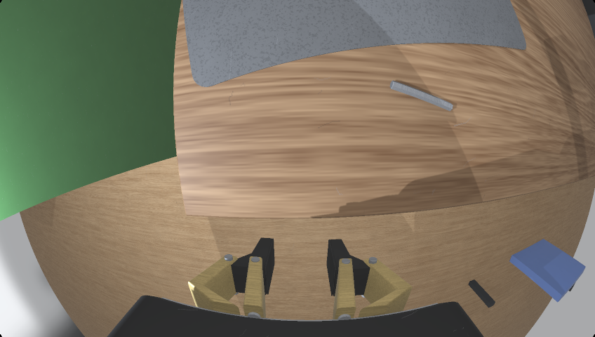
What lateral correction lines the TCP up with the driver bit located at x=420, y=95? The left-right offset of the driver bit located at x=420, y=95 with respect to the end effector is 8.6cm right.
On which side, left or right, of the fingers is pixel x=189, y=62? Aligning the TCP with pixel x=189, y=62 requires a shift to the left.
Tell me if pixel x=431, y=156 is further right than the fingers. Yes.
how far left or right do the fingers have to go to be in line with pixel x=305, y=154 The sideways correction needed to align the end effector with pixel x=305, y=154 is 0.3cm right.
